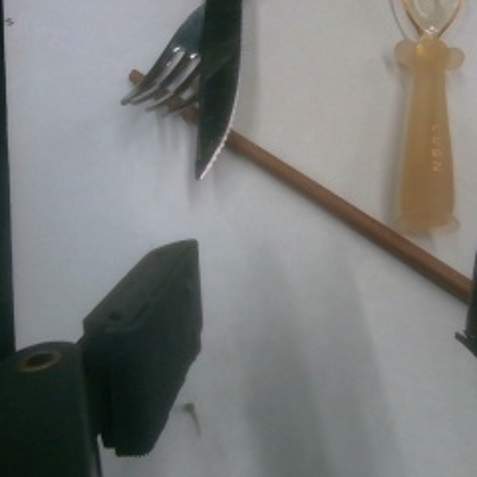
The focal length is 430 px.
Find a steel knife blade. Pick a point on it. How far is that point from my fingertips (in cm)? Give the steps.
Where the fingertips would meet: at (329, 264), depth ≈ 11.2 cm
Steel knife blade: at (221, 62), depth ≈ 14.9 cm
Ahead = object depth - fingertip depth = 14.9 - 11.2 = 3.7 cm
Right of the fingertips ≈ -3.4 cm
Down from the fingertips ≈ -6.8 cm
Total distance = sqrt(ahead^2 + right^2 + down^2) = sqrt(3.7^2 + (-3.4)^2 + (-6.8)^2) = 8.5 cm
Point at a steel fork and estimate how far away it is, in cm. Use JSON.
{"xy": [167, 84], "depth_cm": 15.4}
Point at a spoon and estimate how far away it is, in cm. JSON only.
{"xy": [426, 54], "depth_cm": 16.7}
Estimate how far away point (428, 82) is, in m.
0.161
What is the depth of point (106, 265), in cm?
13.4
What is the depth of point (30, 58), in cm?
15.0
